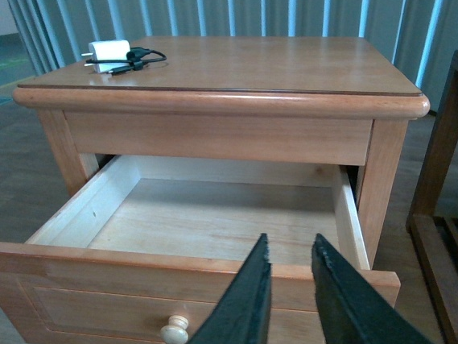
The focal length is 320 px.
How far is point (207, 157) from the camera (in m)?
0.402
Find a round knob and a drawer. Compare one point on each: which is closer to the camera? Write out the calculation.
Round knob: pixel (174, 334), depth ≈ 27.5 cm
Drawer: pixel (150, 242), depth ≈ 43.0 cm
Depths: 27.5 < 43.0
Answer: round knob
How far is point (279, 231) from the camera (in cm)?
44.2
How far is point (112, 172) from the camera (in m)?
0.470
